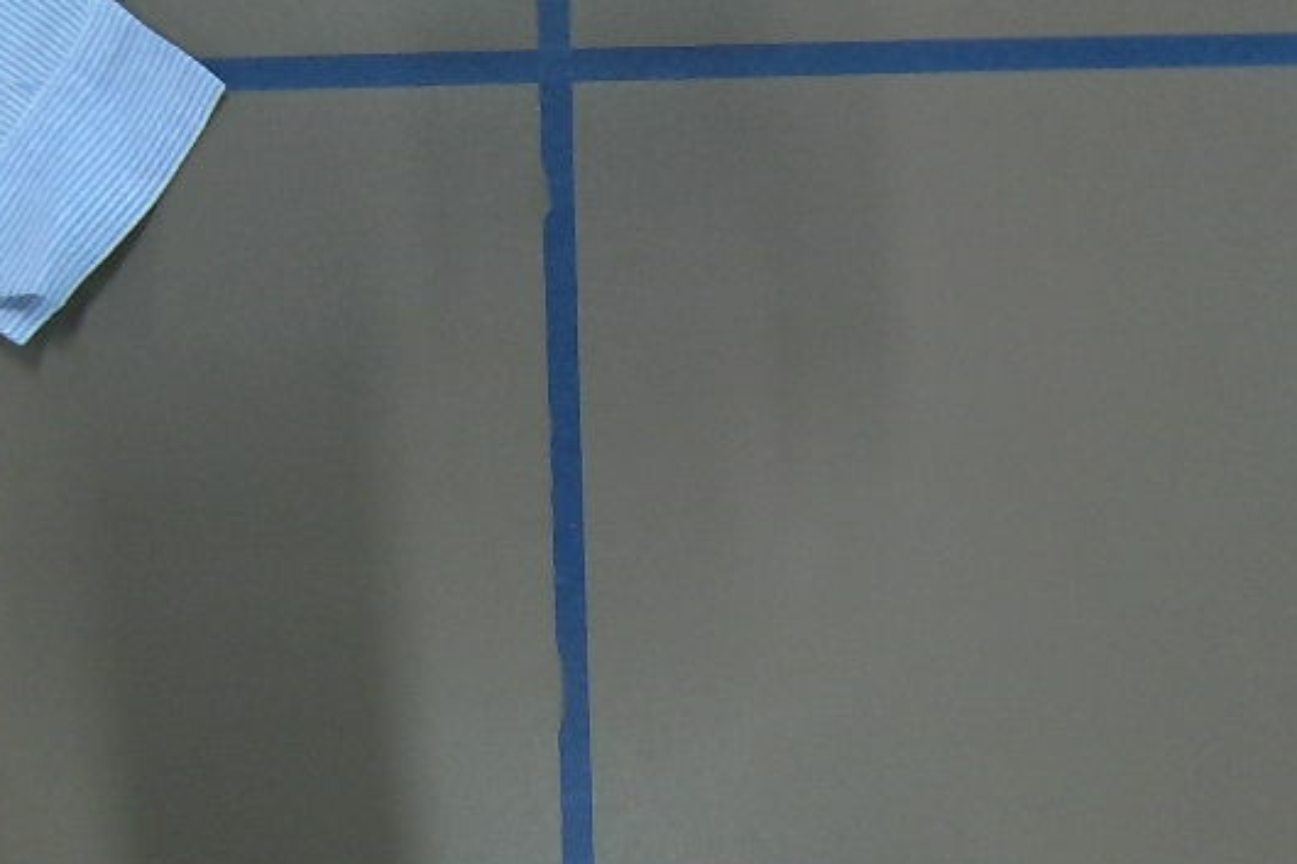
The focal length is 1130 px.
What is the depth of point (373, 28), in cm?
34.3
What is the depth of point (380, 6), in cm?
34.3
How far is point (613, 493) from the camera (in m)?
0.351
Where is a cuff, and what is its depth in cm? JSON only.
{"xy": [116, 118], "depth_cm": 34.2}
